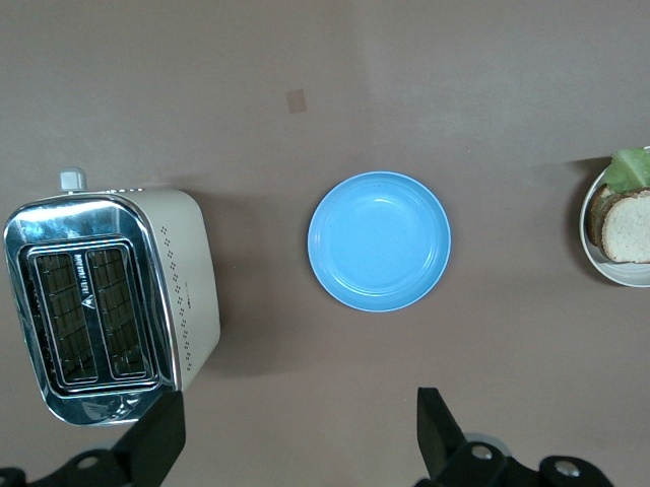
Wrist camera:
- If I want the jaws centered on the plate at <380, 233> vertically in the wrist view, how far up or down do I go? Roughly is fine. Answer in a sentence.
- The gripper's vertical error to the plate at <380, 233>, expressed in its own frame, is 5 cm up.
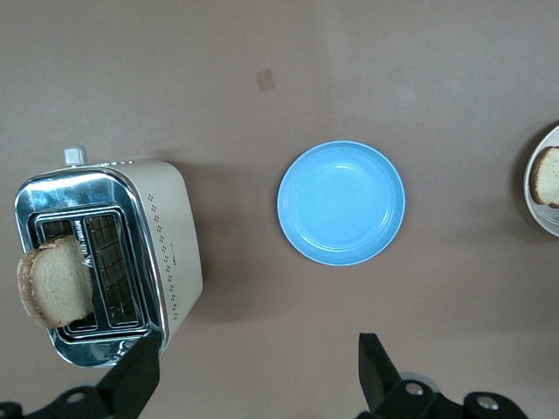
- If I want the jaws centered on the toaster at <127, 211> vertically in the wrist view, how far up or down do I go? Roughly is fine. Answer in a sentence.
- The gripper's vertical error to the toaster at <127, 211>, expressed in its own frame, is 4 cm up.
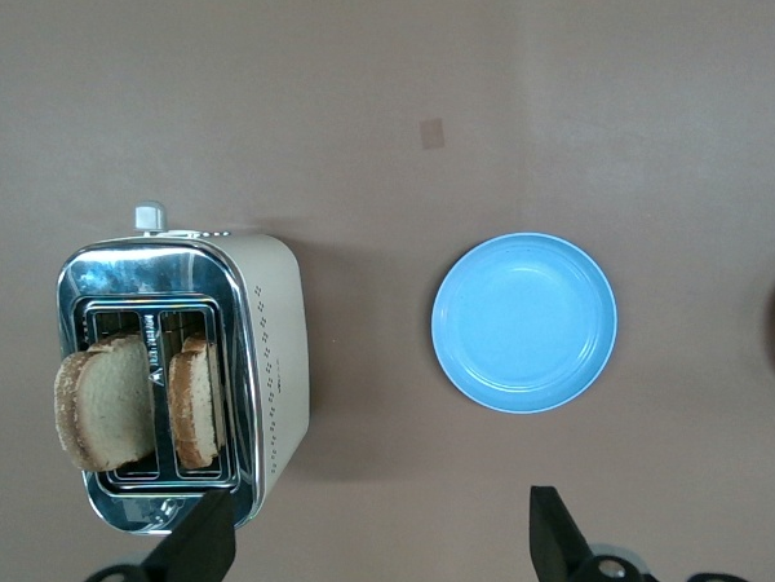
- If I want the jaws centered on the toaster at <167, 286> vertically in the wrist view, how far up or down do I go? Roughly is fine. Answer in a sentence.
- The gripper's vertical error to the toaster at <167, 286>, expressed in its own frame, is 6 cm up.
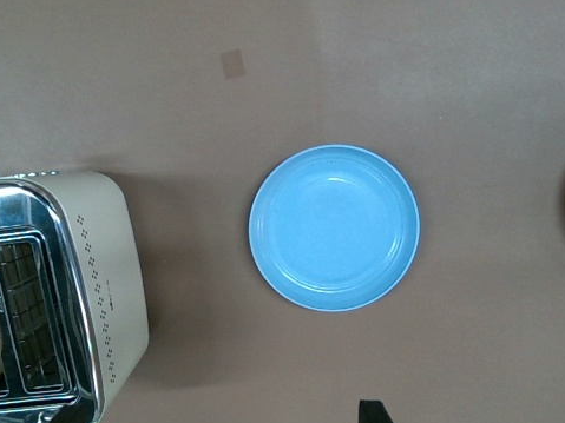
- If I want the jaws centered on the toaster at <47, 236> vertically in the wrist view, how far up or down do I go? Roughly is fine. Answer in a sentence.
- The gripper's vertical error to the toaster at <47, 236>, expressed in its own frame, is 4 cm up.
